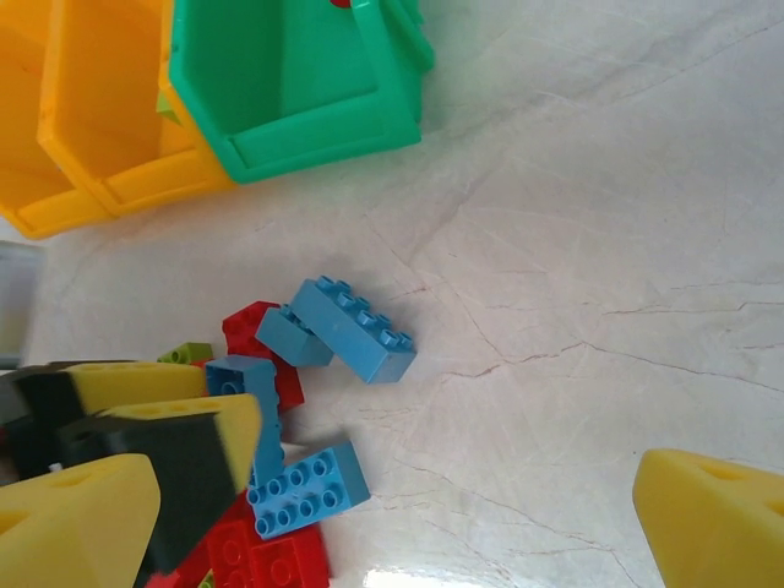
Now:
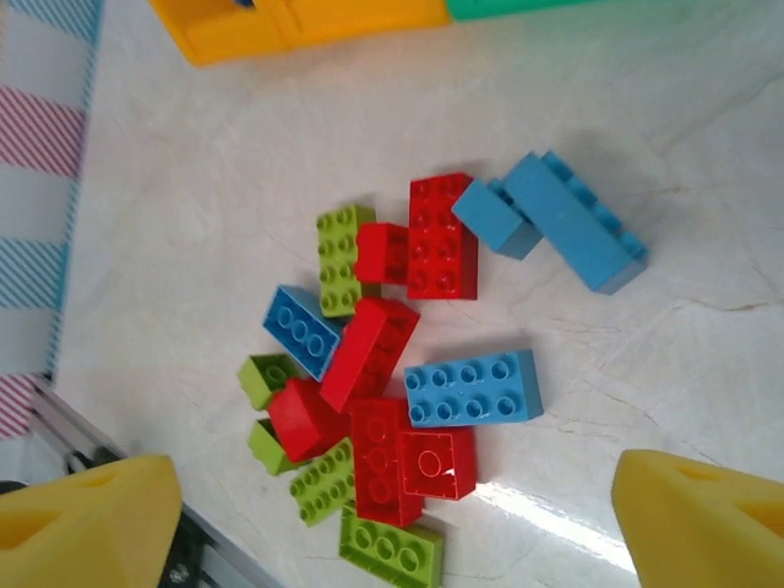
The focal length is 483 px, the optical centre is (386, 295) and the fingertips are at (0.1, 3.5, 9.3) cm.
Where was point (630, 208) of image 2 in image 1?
[395, 309]
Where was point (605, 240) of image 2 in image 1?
[370, 340]
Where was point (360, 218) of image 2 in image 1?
[193, 353]
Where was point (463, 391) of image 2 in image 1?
[297, 493]
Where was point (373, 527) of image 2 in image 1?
out of view
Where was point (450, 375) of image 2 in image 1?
[283, 482]
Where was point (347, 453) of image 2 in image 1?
[212, 585]
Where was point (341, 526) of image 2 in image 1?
out of view
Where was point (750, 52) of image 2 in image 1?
[444, 184]
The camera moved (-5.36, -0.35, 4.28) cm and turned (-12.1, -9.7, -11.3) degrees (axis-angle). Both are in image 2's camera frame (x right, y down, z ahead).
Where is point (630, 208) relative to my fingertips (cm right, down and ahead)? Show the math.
Same point in image 1: (395, 309)
Lens distortion: small
With the camera's turn undone = (395, 309) rotated by (12.1, 9.7, 11.3) degrees = (486, 216)
Shift in x = 486 - 630 = -144 px
Pixels from centre = 486 - 386 = 100 px
Depth = (focal length * move right - pixels from centre * move ahead) / shift = (483 * (-5.36) - 100 * 4.28) / (-144) = (-2588.88 - 428) / (-144) = -3016.88 / (-144) = 21.0 cm
Right of the camera = (x - centre x) * depth / focal length = (630 - 386) * 21.0 / 483 = 10.6 cm
Down from the camera = (y - centre y) * depth / focal length = (208 - 295) * 21.0 / 483 = -3.8 cm
Offset = (right, down, depth) - fingertips = (10.6, -3.8, 21.0) - (0.1, 3.5, 9.3) = (10.5, -7.3, 11.7) cm
Would the fingertips close on that exact spot? no
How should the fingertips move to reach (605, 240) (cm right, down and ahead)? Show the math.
Same point in image 1: (370, 340)
Lens distortion: small
With the camera's turn undone = (370, 340) rotated by (12.1, 9.7, 11.3) degrees = (454, 242)
Shift in x = 454 - 605 = -151 px
Pixels from centre = 454 - 386 = 68 px
Depth = (focal length * move right - pixels from centre * move ahead) / shift = (483 * (-5.36) - 68 * 4.28) / (-151) = (-2588.88 - 291.04) / (-151) = -2879.92 / (-151) = 19.1 cm
Right of the camera = (x - centre x) * depth / focal length = (605 - 386) * 19.1 / 483 = 8.7 cm
Down from the camera = (y - centre y) * depth / focal length = (240 - 295) * 19.1 / 483 = -2.2 cm
Offset = (right, down, depth) - fingertips = (8.7, -2.2, 19.1) - (0.1, 3.5, 9.3) = (8.6, -5.7, 9.8) cm
Would the fingertips close on that exact spot? no
